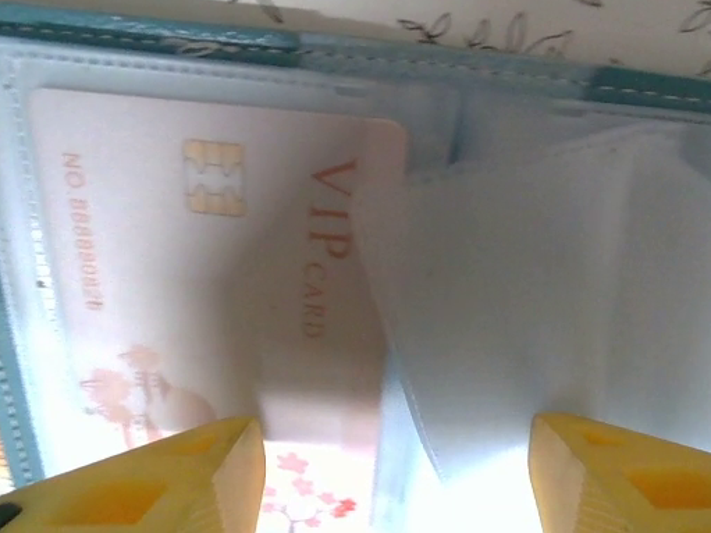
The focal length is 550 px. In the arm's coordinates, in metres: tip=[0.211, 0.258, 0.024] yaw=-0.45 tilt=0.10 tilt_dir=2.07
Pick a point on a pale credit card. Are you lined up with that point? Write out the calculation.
Pale credit card: at (208, 284)
Going straight down, the gripper lands at: (401, 415)
Offset right in the picture ~ -0.031 m
Offset up in the picture ~ 0.027 m
Picture right, in the arm's axes = (cos(yaw), sin(yaw)) = (cos(-0.45), sin(-0.45)) = (0.900, -0.435)
Picture up, in the arm's axes = (-sin(yaw), cos(yaw)) = (0.435, 0.900)
Move = offset right * picture right + offset up * picture up = -0.031 * (0.900, -0.435) + 0.027 * (0.435, 0.900) = (-0.016, 0.038) m
New position = tip + move = (0.211, 0.258) + (-0.016, 0.038) = (0.195, 0.296) m
Distance to move = sqrt((-0.016)**2 + 0.038**2) = 0.041 m
Lined up (within 0.02 m)? 0.041 >= 0.02, so no
